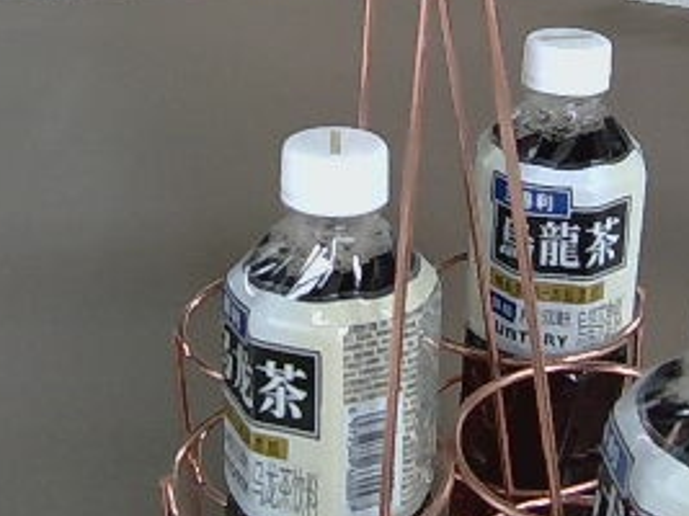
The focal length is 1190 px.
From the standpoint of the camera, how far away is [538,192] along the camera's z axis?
38.8 centimetres

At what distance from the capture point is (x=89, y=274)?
0.785 metres

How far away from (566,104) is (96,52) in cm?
94.5

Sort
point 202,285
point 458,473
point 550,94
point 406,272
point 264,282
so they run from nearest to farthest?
point 406,272, point 264,282, point 550,94, point 458,473, point 202,285

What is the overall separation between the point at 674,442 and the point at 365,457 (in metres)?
0.095

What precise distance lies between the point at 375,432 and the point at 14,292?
49.0 centimetres

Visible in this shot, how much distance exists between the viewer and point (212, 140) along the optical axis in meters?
0.989

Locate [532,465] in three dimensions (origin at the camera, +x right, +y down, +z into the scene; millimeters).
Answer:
(66, 73, 429)

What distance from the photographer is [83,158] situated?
3.187 ft

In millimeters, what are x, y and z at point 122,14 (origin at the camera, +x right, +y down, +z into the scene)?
(-262, -287, 1391)

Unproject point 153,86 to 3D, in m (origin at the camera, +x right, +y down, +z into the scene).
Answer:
(-0.183, -0.164, 1.137)

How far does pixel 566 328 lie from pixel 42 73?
89.9cm

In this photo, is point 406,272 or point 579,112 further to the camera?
point 579,112

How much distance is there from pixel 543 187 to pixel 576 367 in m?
0.066

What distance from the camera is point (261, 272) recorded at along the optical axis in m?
0.320

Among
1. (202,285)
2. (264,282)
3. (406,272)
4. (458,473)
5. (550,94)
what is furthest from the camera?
(202,285)

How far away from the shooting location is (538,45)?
1.237ft

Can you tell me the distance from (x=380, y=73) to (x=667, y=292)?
0.479 metres

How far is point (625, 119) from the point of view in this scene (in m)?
0.973

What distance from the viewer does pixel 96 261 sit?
80.0 cm

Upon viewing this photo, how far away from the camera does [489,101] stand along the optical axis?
3.384 ft

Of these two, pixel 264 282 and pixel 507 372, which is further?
pixel 507 372
